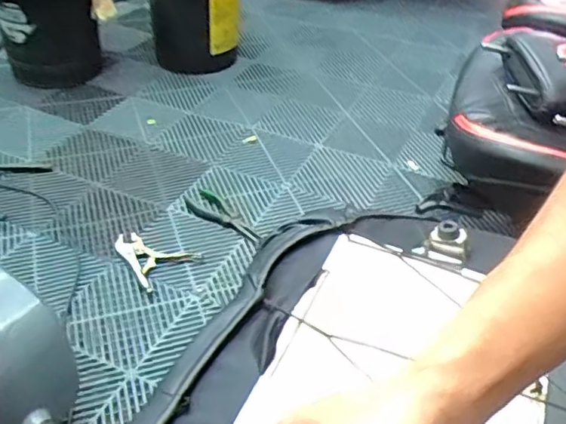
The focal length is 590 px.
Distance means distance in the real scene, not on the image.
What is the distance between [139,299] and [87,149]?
1.639 feet

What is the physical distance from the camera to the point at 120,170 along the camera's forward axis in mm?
1375

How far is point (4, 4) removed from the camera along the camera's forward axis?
147.5 cm

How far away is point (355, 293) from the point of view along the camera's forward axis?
0.768 meters

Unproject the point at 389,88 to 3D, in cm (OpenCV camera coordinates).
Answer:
(29.4, -34.2, 164.9)

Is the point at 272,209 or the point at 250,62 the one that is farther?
the point at 250,62

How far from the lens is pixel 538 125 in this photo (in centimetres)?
108.5

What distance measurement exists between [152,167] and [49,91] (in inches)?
16.64

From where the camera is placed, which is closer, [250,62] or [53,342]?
[53,342]

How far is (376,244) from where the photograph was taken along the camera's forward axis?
85.0 centimetres

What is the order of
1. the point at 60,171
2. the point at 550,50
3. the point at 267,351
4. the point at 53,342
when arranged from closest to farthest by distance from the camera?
the point at 267,351
the point at 53,342
the point at 550,50
the point at 60,171

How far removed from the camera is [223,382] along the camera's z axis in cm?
65.2

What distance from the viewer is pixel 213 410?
622mm

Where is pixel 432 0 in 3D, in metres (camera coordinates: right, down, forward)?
(0.556, -0.786, 2.206)

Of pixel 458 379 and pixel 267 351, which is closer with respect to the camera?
pixel 458 379

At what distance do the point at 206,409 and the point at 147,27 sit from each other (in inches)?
61.98

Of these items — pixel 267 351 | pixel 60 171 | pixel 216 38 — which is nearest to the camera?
pixel 267 351

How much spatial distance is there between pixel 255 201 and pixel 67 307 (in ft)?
1.458

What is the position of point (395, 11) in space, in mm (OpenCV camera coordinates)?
(401, -711, 2109)

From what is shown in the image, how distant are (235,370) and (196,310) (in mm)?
402

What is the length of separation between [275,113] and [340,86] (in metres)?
0.230

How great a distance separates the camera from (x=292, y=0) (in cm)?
203.1

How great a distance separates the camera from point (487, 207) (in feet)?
3.845
